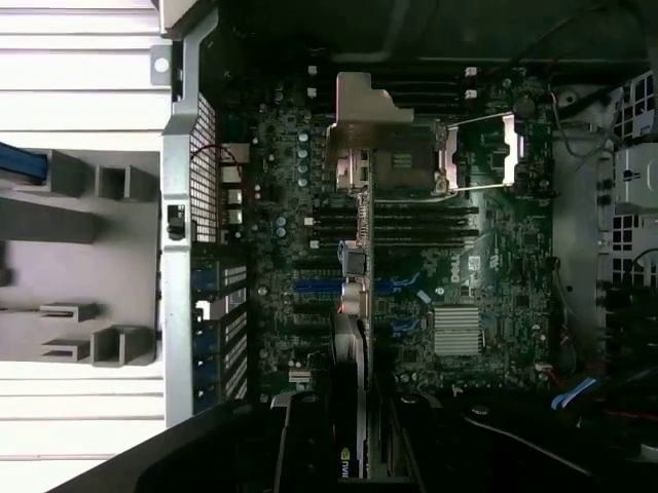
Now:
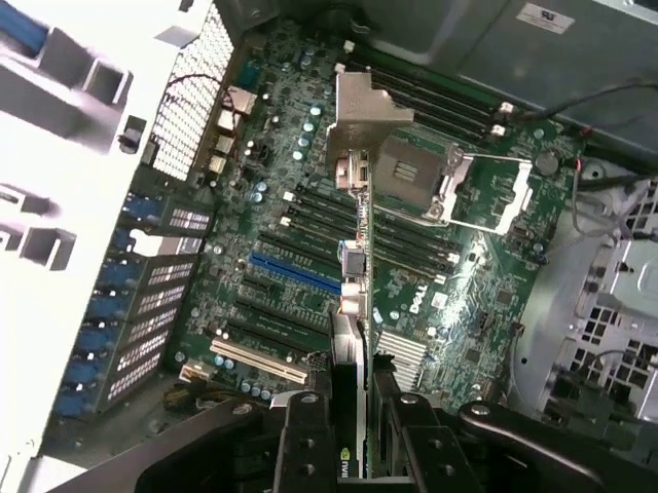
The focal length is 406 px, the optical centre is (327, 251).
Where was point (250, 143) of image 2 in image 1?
[257, 187]
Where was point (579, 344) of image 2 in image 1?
[613, 255]
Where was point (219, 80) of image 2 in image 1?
[213, 144]
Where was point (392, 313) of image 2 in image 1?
[437, 290]
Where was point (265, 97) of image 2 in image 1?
[255, 141]
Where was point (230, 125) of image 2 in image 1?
[238, 178]
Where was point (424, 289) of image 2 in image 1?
[457, 258]
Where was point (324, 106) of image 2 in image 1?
[309, 130]
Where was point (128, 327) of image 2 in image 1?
[222, 386]
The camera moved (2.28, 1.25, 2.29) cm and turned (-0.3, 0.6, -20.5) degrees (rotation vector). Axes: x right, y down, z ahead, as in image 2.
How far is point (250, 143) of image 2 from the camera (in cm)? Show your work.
In image 1: (257, 187)
Lens distortion: small
Without the rotation = (257, 187) rotated by (0.3, -0.6, 20.5) degrees = (280, 163)
Disparity in x = 280 - 250 = 30 px
Pixels from centre = 280 - 327 = -47 px
Depth = (focal length · move right - pixels from centre · move ahead) / disparity = (406 · 2.28 - (-47) · 2.29) / 30 = (925.68 - (-107.63)) / 30 = 1033.31 / 30 = 34.4 cm
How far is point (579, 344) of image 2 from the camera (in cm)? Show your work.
In image 1: (613, 255)
Lens distortion: small
Without the rotation = (613, 255) rotated by (0.3, -0.6, 20.5) degrees = (588, 351)
Disparity in x = 588 - 579 = 9 px, too small to triangulate
Depth ≈ 36.4 cm
